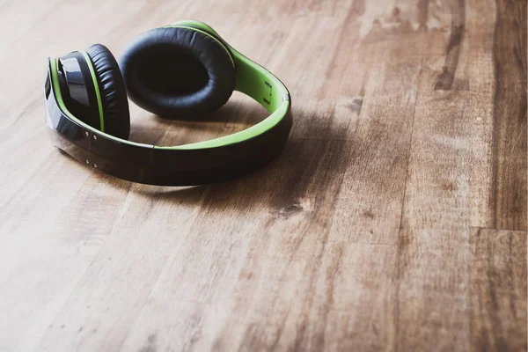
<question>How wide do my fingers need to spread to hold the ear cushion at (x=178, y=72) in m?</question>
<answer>0.089 metres</answer>
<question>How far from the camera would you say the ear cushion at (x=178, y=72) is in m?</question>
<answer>0.864 metres</answer>
